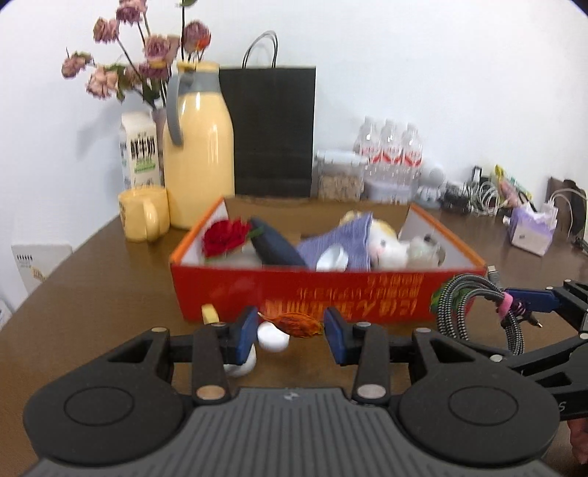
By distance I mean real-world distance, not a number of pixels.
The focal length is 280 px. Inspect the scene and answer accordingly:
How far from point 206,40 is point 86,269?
17.41 inches

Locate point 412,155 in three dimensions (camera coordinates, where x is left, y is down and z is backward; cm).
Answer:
(-32.4, -24.5, -66.6)

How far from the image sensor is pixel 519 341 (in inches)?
5.97

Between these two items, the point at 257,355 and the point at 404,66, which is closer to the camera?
the point at 257,355

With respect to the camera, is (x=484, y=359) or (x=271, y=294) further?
(x=271, y=294)

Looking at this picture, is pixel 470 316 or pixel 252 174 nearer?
pixel 470 316

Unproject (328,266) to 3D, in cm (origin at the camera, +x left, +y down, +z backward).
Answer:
(-4.3, 2.5, -32.1)

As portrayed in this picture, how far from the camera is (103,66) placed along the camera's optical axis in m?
0.36

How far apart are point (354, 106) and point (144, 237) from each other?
0.60 meters

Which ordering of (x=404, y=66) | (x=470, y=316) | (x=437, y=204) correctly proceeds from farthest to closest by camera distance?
(x=437, y=204), (x=404, y=66), (x=470, y=316)

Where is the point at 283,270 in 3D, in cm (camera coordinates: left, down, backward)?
(0.8, 2.2, -23.5)

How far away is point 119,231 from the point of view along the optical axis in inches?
18.57

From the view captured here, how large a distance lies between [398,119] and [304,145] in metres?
0.31

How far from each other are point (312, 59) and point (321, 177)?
1.072 feet

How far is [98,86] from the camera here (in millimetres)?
368

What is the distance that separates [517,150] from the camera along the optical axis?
2.329 ft

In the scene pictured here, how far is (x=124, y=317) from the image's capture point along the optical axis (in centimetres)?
25.9

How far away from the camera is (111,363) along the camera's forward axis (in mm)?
62

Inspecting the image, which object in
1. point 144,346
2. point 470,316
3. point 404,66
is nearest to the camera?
point 144,346

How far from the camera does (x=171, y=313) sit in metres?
0.28

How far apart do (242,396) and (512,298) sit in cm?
22.7

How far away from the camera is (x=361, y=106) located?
652 mm

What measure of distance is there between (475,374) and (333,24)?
2.598 feet
